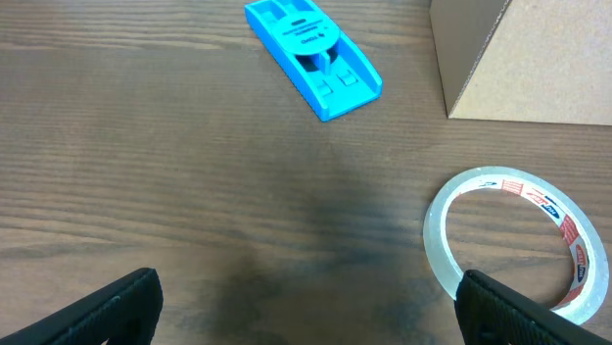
From the lens, the spot at <223, 48> is about 28 cm away.
The camera is separated from the spot at <450, 250> by 18 cm.
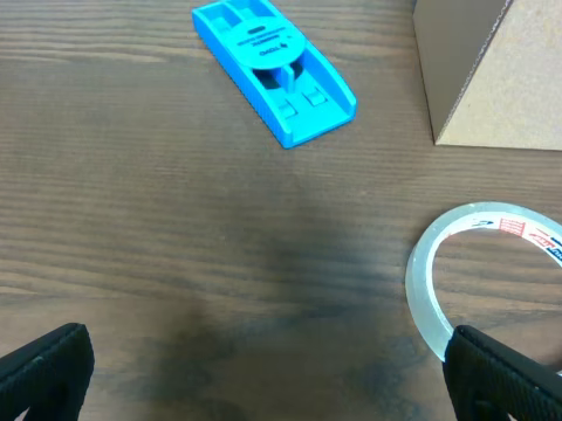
From the lens, the spot at <495, 393> is about 8 cm away.
The camera is separated from the spot at <516, 145> by 23 cm.
